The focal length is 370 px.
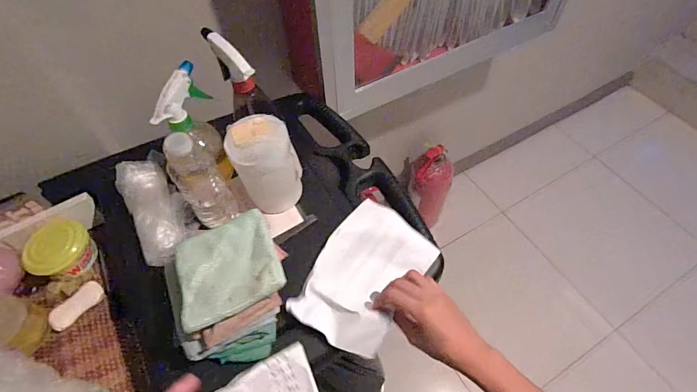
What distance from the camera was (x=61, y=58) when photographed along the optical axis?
2.074 ft

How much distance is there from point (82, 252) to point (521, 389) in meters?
0.68

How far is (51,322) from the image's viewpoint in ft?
1.92

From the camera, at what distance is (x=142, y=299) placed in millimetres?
636

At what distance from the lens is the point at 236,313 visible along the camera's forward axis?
40.6 cm

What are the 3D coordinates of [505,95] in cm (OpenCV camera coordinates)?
(81.7, -52.2, 195.2)

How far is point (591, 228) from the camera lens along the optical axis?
2.12m

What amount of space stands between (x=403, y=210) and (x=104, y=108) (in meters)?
0.59

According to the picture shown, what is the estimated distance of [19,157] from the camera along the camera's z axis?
0.65 metres

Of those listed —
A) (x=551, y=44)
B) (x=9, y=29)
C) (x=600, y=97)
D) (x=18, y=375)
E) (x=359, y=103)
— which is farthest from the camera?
(x=600, y=97)

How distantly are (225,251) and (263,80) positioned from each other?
473mm

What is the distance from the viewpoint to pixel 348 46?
2.332 feet

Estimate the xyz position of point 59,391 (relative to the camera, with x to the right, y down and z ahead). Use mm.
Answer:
(-384, 259, 498)

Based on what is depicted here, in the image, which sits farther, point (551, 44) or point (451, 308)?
point (551, 44)

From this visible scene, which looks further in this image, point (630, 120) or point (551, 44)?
point (630, 120)

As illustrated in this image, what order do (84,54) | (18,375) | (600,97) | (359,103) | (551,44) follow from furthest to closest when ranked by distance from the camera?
(600,97)
(551,44)
(359,103)
(84,54)
(18,375)

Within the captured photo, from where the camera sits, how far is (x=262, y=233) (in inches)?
18.05

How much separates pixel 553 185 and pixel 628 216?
40.9 cm

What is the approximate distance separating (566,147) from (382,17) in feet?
5.54

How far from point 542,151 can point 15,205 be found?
2.21m

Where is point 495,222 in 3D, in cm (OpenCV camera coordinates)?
(74.3, 13.5, 189.7)

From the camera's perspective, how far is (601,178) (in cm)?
206.2
